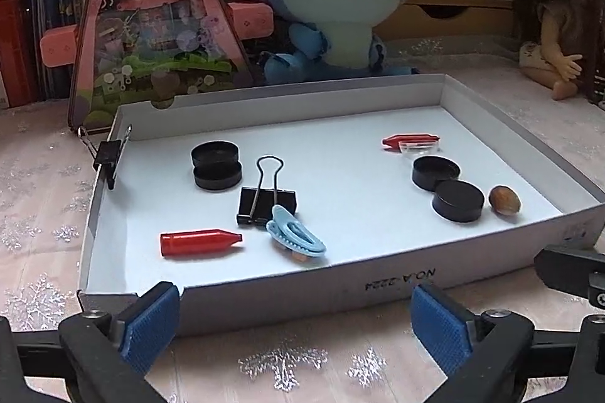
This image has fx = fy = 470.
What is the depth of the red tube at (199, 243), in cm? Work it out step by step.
Actual size ≈ 4.6 cm
Opposite edges: (159, 246), (242, 241)
Apparent size = √((242 - 159)² + (246 - 241)²) = 83 px
Depth = focal length × actual size / apparent size = 470 × 4.6 / 83 = 26.0 cm
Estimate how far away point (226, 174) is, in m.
0.312
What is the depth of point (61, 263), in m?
0.243
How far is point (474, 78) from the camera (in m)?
0.497
